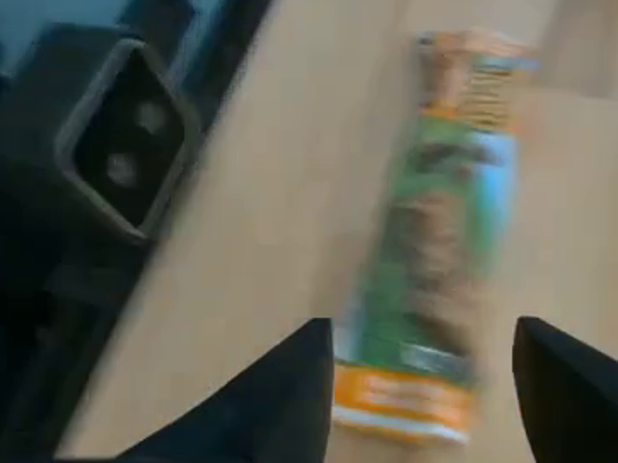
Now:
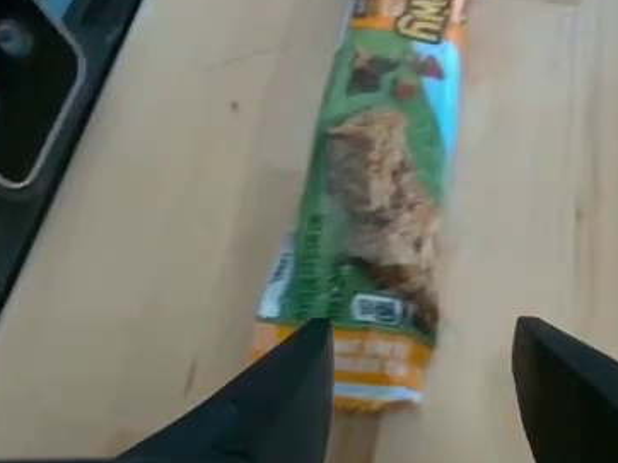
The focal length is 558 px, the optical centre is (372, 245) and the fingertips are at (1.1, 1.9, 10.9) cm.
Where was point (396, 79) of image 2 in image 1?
[456, 163]
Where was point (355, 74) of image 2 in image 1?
[420, 157]
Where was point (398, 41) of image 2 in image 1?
[458, 130]
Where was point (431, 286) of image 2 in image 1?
[472, 341]
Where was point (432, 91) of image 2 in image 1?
[486, 175]
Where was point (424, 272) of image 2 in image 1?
[468, 330]
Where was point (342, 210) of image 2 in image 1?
[401, 273]
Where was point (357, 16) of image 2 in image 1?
[423, 105]
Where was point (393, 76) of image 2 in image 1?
[453, 160]
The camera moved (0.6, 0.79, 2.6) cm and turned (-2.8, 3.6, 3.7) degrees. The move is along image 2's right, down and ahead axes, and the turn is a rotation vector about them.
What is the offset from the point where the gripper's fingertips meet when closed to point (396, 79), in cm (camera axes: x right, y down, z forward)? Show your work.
In image 1: (456, 163)
Lens distortion: small
With the camera's turn undone = (456, 163) rotated by (2.8, -3.6, -3.7) degrees = (415, 131)
Shift in y = 131 - 79 = 52 px
Pixels from centre = 131 - 245 = -114 px
Depth = (focal length × move down - pixels from centre × move ahead) / shift = (558 × 0.79 - (-114) × 2.6) / 52 = (440.82 - (-296.4)) / 52 = 737.22 / 52 = 14.2 cm
Right of the camera = (x - centre x) × depth / focal length = (396 - 372) × 14.2 / 558 = 0.6 cm
Down from the camera = (y - centre y) × depth / focal length = (79 - 245) × 14.2 / 558 = -4.2 cm
From the fingertips = (right, down, depth) - fingertips = (0.6, -4.2, 14.2) - (1.1, 1.9, 10.9) = (-0.5, -6.1, 3.3) cm
Between the fingers? no
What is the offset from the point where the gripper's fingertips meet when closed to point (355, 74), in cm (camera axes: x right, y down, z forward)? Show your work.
In image 1: (420, 157)
Lens distortion: small
With the camera's turn undone = (420, 157) rotated by (2.8, -3.6, -3.7) degrees = (378, 127)
Shift in y = 127 - 74 = 53 px
Pixels from centre = 127 - 245 = -118 px
Depth = (focal length × move down - pixels from centre × move ahead) / shift = (558 × 0.79 - (-118) × 2.6) / 53 = (440.82 - (-306.8)) / 53 = 747.62 / 53 = 14.1 cm
Right of the camera = (x - centre x) × depth / focal length = (355 - 372) × 14.1 / 558 = -0.4 cm
Down from the camera = (y - centre y) × depth / focal length = (74 - 245) × 14.1 / 558 = -4.3 cm
From the fingertips = (right, down, depth) - fingertips = (-0.4, -4.3, 14.1) - (1.1, 1.9, 10.9) = (-1.5, -6.2, 3.2) cm
Between the fingers? no
